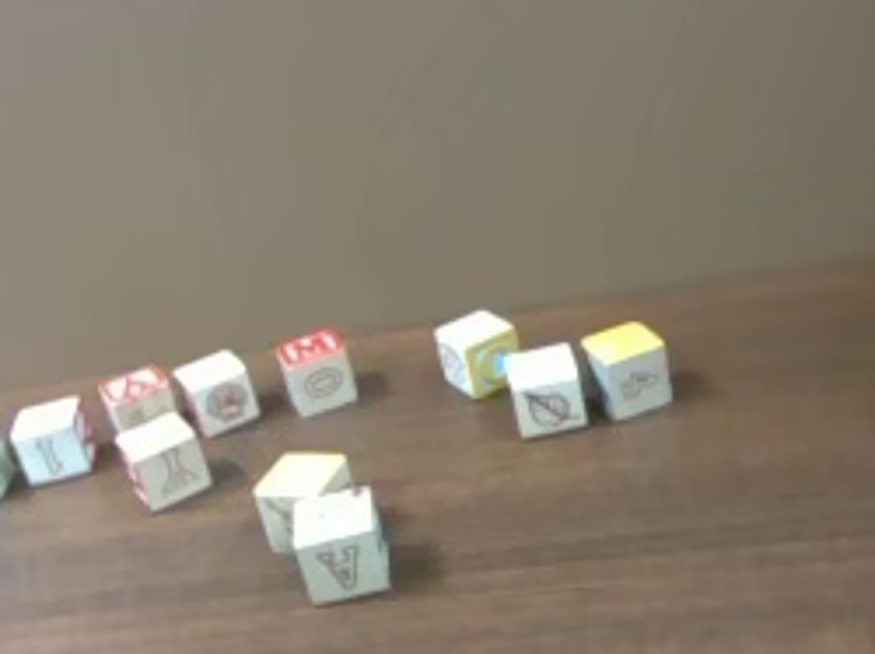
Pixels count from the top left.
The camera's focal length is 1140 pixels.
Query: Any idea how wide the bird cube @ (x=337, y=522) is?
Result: Best guess: 3.4 cm.
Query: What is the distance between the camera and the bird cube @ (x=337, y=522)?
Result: Approximately 42.5 cm.
